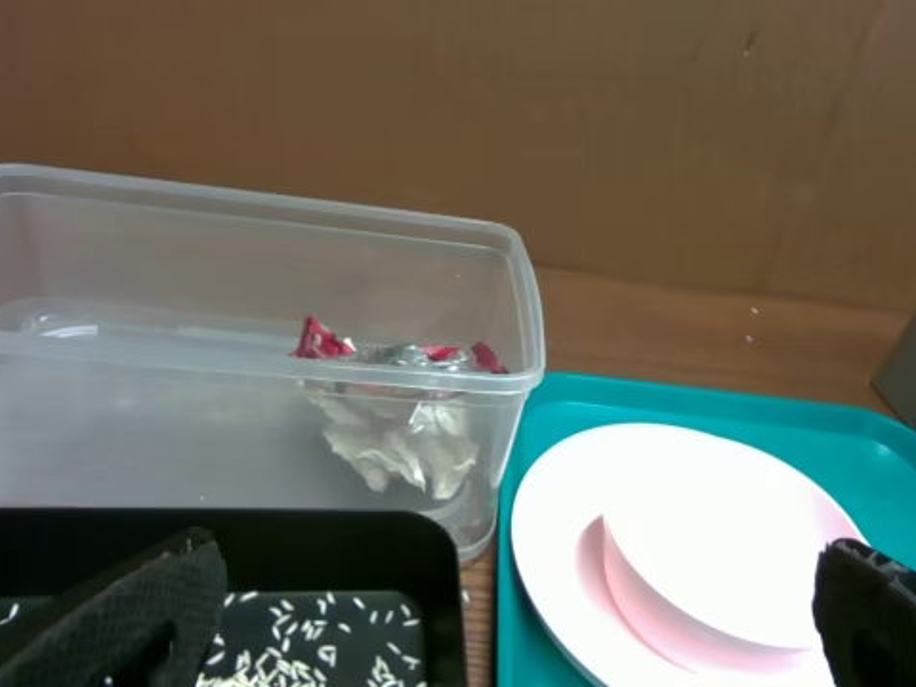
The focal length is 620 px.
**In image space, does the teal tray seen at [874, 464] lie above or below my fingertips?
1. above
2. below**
1.

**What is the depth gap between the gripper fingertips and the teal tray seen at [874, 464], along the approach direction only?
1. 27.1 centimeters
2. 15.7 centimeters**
1.

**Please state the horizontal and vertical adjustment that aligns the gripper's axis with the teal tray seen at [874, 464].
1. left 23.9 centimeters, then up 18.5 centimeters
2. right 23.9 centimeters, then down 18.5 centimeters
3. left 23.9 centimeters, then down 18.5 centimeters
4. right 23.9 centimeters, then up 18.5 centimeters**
2.

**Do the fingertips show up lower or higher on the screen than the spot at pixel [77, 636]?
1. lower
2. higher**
2.

